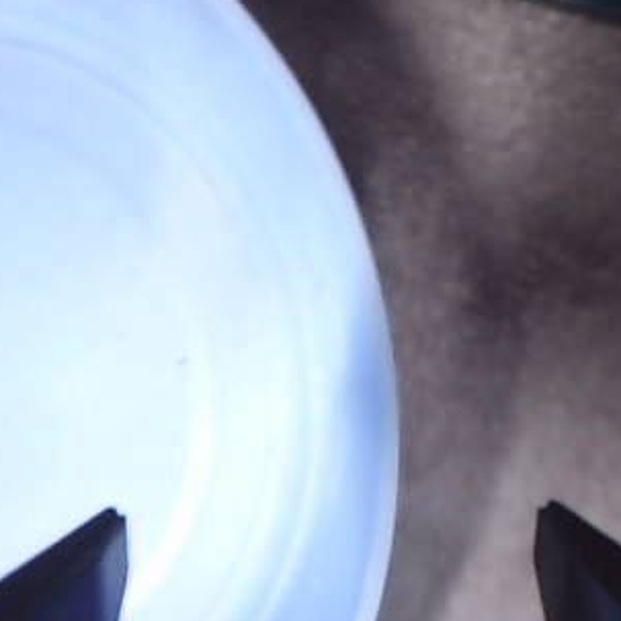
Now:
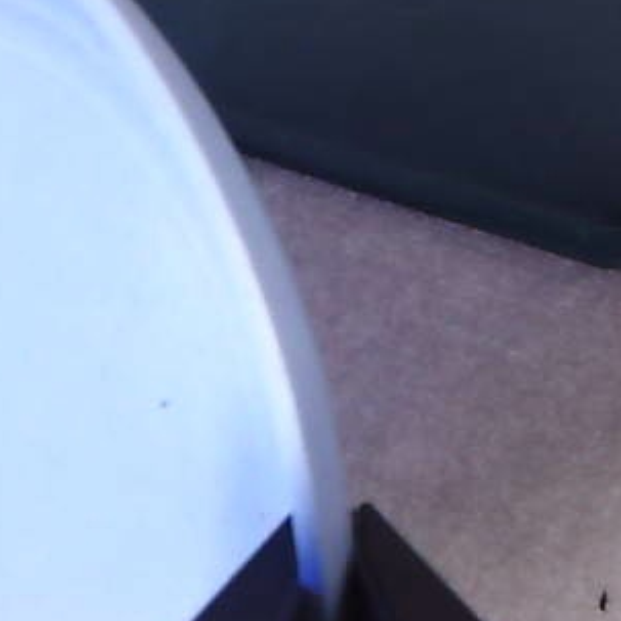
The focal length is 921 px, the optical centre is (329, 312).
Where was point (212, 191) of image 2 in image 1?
moved
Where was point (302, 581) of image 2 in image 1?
on the gripper
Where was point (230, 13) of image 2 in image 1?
out of view
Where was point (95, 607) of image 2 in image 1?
out of view
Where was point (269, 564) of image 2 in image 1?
on the gripper
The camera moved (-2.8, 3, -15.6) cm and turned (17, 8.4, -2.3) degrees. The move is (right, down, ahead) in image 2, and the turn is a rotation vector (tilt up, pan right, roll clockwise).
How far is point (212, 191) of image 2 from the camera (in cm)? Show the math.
Match in image 1: it moved, so can't triangulate
Depth ≈ 8.5 cm
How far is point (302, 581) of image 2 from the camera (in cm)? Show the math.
Match in image 1: it moves with the camera, so can't triangulate
Depth ≈ 9.8 cm
